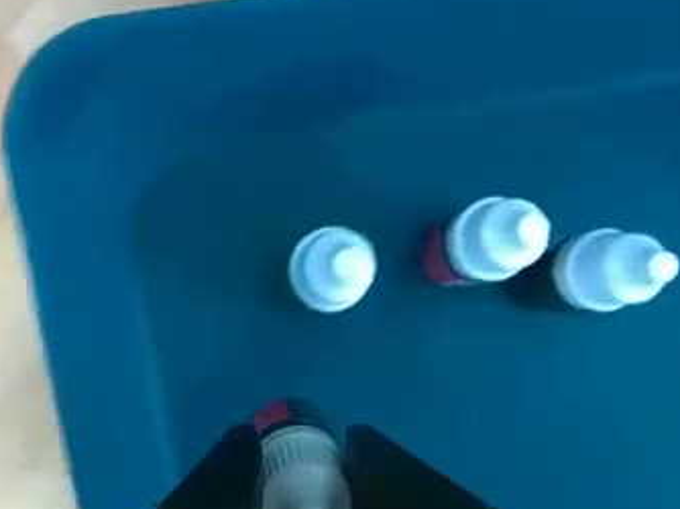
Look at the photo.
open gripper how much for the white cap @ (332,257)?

Maybe 0.018 metres.

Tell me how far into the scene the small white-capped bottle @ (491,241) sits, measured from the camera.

I'd estimate 0.133 metres.

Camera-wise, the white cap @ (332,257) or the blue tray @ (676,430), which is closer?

The nearer one is the white cap.

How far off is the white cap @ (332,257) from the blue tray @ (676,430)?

The distance is about 0.120 metres.

